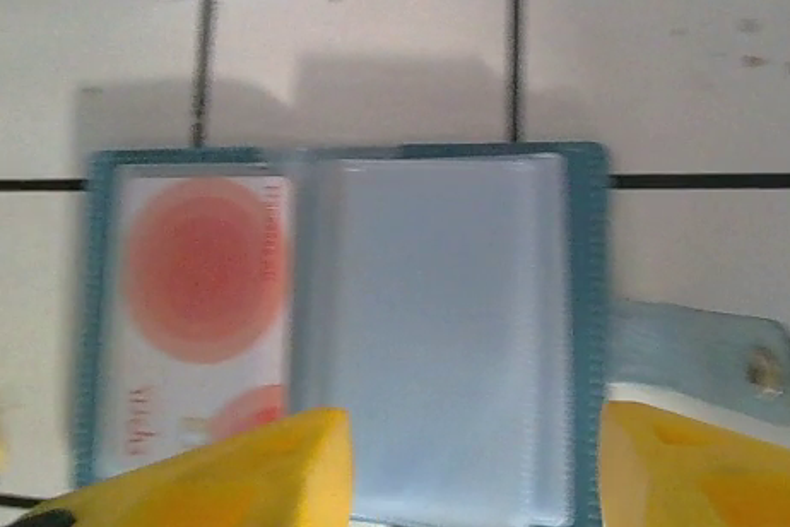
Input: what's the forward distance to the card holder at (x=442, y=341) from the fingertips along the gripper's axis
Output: around 7.5cm
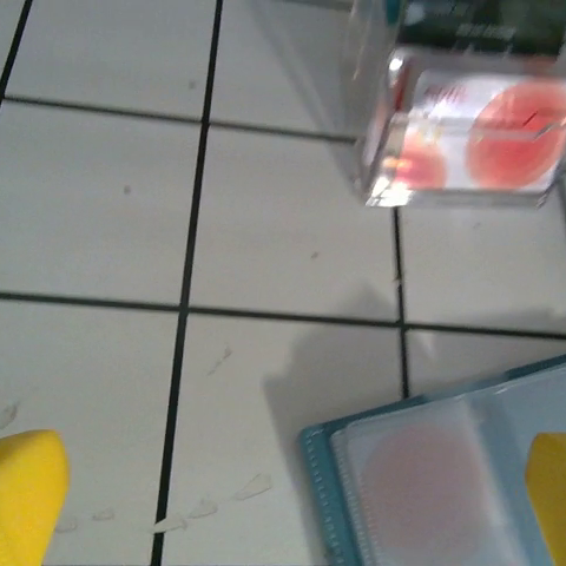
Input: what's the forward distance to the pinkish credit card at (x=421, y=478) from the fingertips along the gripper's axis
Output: around 6.5cm
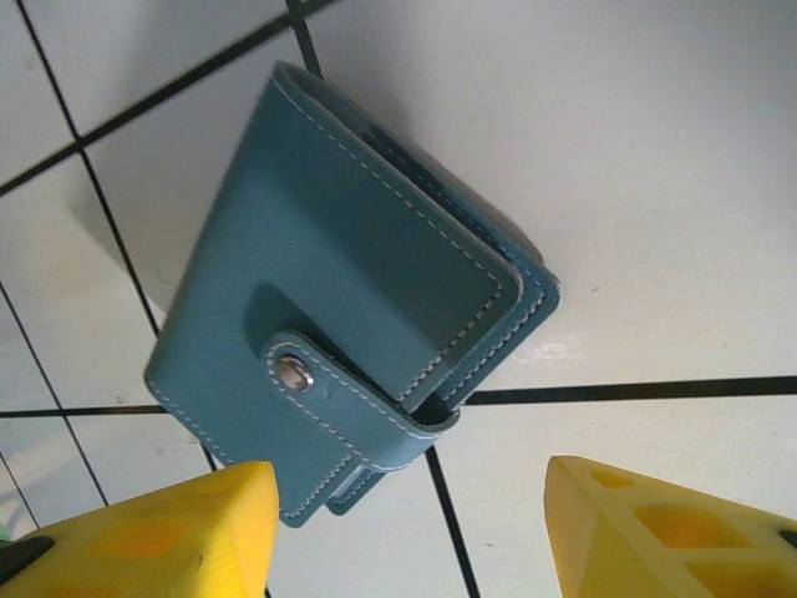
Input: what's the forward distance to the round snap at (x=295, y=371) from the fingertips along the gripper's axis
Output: around 3.0cm
